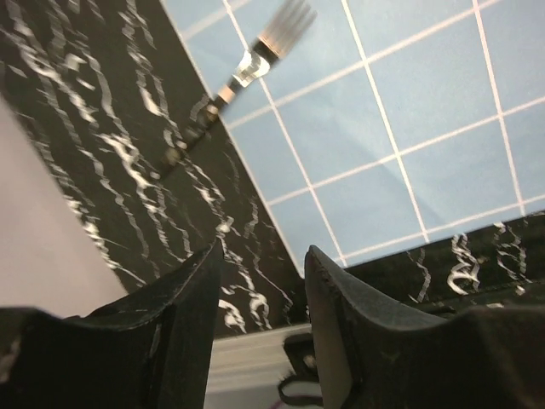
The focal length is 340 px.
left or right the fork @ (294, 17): right
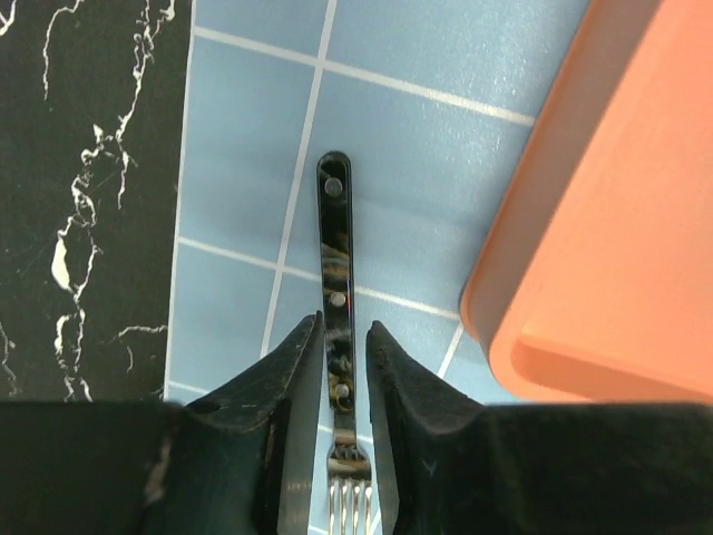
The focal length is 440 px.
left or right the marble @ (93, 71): left
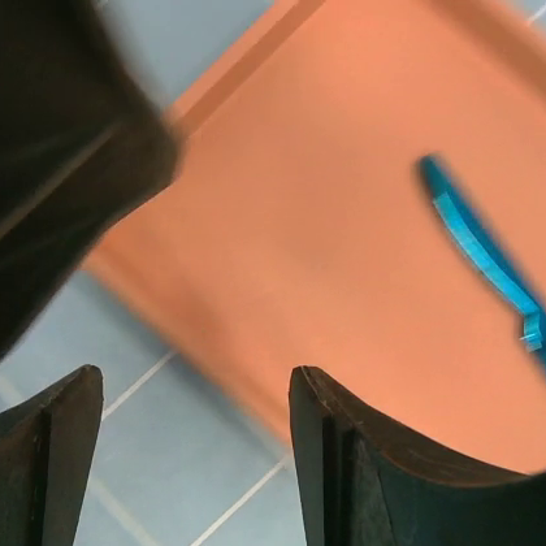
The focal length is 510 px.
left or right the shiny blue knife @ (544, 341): right
